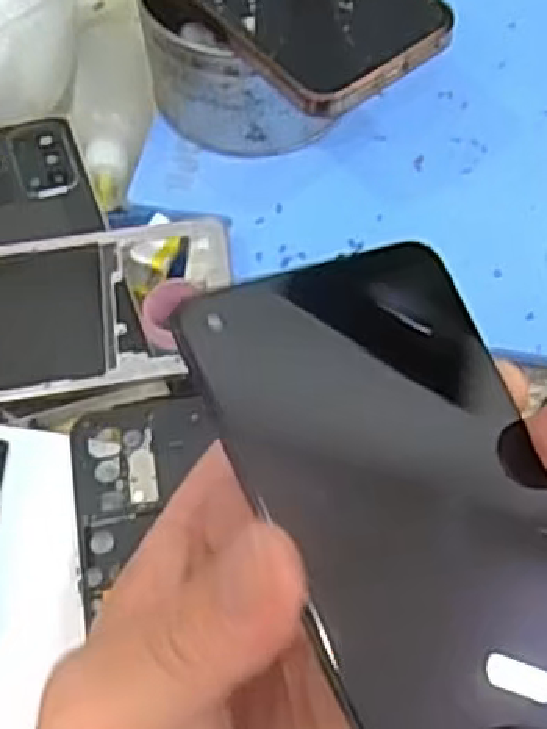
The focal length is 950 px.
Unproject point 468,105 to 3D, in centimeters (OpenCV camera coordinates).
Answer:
(9.6, -12.7, 47.1)

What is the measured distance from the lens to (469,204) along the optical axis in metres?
0.44

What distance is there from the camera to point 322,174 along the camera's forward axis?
17.70 inches

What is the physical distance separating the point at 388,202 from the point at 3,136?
186 mm

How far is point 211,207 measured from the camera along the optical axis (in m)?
0.44

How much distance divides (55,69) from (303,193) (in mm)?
140

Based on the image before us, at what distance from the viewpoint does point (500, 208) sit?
43.7 centimetres

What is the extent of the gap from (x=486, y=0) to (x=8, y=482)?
13.79 inches

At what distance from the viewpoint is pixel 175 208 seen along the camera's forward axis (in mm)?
444

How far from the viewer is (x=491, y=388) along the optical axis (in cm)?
21.9

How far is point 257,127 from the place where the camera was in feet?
1.45

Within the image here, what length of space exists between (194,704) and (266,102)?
30.9 centimetres

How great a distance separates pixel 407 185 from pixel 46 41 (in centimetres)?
18.1

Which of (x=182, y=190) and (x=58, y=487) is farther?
(x=182, y=190)

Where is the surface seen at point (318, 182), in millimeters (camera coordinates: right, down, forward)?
(21, -84, 447)

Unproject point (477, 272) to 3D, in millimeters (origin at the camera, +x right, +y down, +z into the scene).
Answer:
(90, -40, 417)

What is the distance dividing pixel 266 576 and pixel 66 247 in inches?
11.05

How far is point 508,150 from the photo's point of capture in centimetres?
45.4

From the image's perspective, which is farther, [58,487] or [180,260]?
[180,260]

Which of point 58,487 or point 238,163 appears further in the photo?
point 238,163

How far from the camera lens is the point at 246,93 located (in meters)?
0.43
